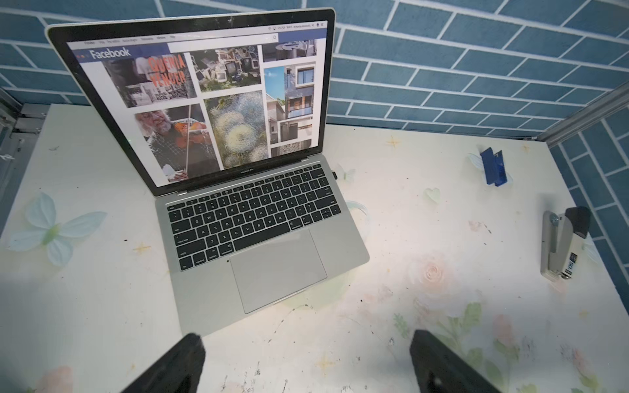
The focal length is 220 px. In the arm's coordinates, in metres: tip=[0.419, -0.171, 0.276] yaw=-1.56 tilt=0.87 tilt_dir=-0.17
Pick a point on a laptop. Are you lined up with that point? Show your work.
Laptop: at (283, 268)
Going straight down, the gripper lands at: (273, 313)
Error right in the image ≈ 0.013 m
Error up in the image ≈ 0.062 m
Image right, in the arm's axes = (cos(yaw), sin(yaw)) = (cos(-1.56), sin(-1.56)) = (0.011, -1.000)
Image up, in the arm's axes = (-sin(yaw), cos(yaw)) = (1.000, 0.011)
Move = error right × image right + error up × image up = 0.013 × (0.011, -1.000) + 0.062 × (1.000, 0.011) = (0.062, -0.012) m
New position = tip + move = (0.419, -0.171) + (0.062, -0.012) = (0.481, -0.183) m
Length of the move = √(0.062² + (-0.012)²) = 0.063 m
Lined up (within 0.02 m)? 0.063 ≥ 0.02, so no
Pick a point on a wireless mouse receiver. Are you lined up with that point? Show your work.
Wireless mouse receiver: at (334, 175)
Going straight down, the gripper lands at: (273, 313)
Error right in the image ≈ 0.107 m
Error up in the image ≈ 0.231 m
Image right, in the arm's axes = (cos(yaw), sin(yaw)) = (cos(-1.56), sin(-1.56)) = (0.011, -1.000)
Image up, in the arm's axes = (-sin(yaw), cos(yaw)) = (1.000, 0.011)
Move = error right × image right + error up × image up = 0.107 × (0.011, -1.000) + 0.231 × (1.000, 0.011) = (0.232, -0.104) m
New position = tip + move = (0.419, -0.171) + (0.232, -0.104) = (0.651, -0.275) m
Length of the move = √(0.232² + (-0.104)²) = 0.254 m
Lined up (within 0.02 m)? 0.254 ≥ 0.02, so no
